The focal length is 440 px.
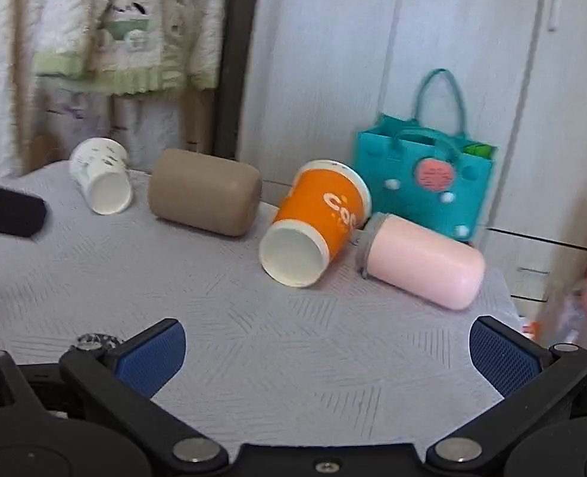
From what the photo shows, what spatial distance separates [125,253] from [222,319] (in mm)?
127

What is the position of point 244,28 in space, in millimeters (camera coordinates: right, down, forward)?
(-153, -617, 1206)

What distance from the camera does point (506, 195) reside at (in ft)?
3.46

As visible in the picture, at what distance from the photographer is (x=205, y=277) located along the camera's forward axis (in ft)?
1.24

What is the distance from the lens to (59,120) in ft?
4.48

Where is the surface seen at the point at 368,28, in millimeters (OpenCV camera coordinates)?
(176, -506, 976)

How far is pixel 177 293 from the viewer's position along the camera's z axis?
0.35 metres

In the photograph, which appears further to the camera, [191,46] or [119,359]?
[191,46]

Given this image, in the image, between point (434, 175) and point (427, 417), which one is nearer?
point (427, 417)

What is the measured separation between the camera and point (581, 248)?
3.467 feet

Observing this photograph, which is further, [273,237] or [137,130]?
[137,130]

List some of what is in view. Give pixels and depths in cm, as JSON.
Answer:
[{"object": "table", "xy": [260, 342], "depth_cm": 31.3}, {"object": "orange cup", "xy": [314, 223], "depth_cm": 37.7}]

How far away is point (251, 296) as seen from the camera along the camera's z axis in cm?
36.3

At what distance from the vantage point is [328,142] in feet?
3.64

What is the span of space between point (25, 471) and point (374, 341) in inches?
11.92

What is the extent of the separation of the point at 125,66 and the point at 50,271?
24.37 inches

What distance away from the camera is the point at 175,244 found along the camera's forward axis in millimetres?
422

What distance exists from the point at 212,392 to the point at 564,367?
0.733 ft
